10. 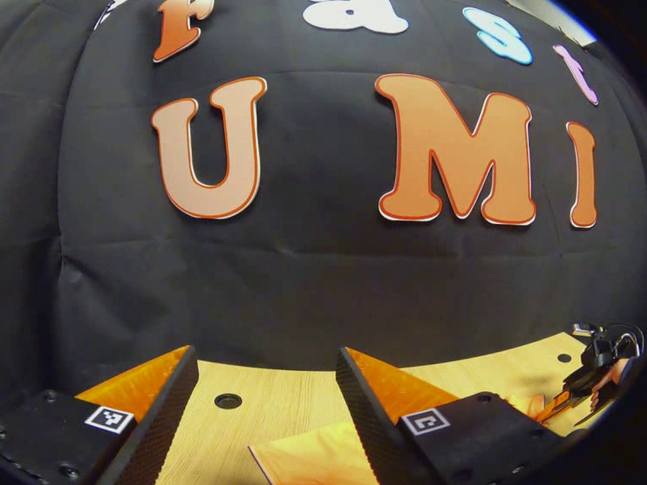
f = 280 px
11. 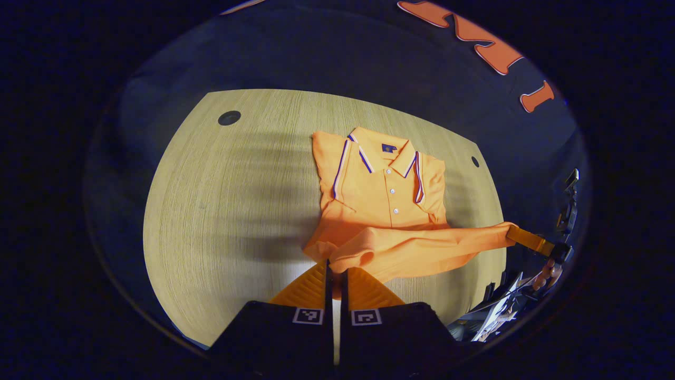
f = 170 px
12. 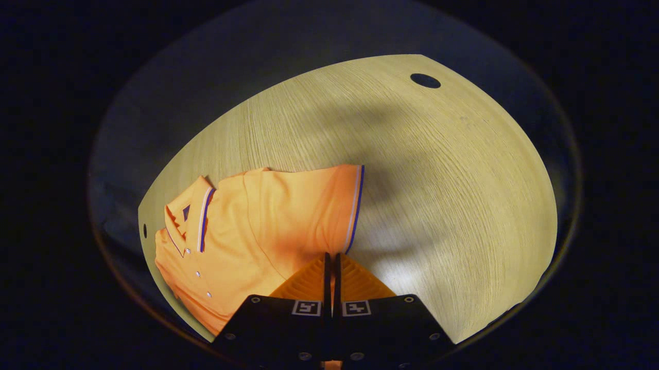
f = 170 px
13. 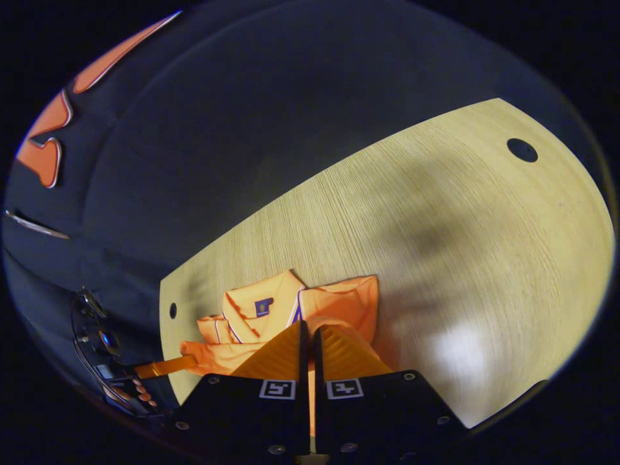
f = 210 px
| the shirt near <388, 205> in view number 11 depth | 0.320 meters. |
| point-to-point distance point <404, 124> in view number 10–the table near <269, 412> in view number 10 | 0.665 meters. |
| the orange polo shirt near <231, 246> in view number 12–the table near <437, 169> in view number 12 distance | 0.251 meters. |
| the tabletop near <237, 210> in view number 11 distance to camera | 0.246 meters. |
